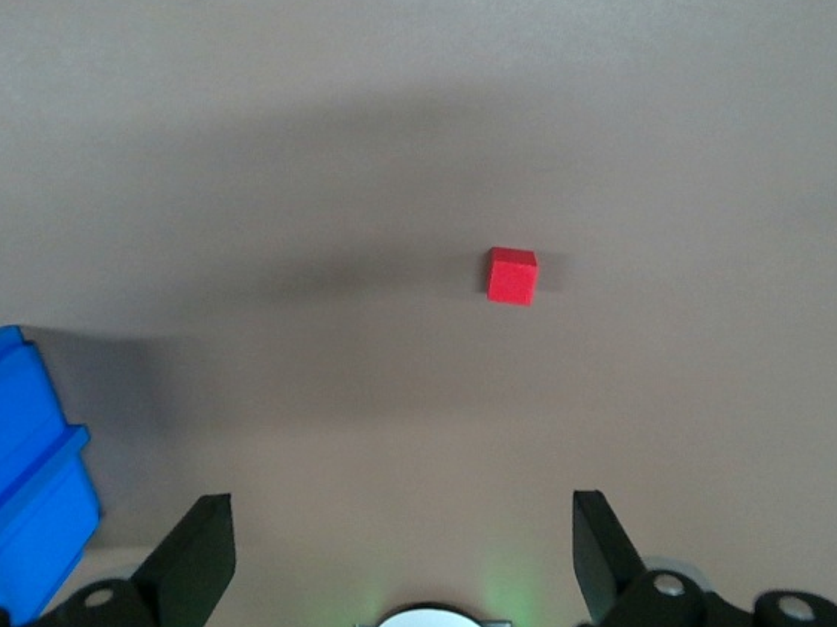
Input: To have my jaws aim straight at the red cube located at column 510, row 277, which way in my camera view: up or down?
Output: up
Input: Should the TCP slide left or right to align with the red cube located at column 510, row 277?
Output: right
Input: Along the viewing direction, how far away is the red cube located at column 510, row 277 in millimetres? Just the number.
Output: 457
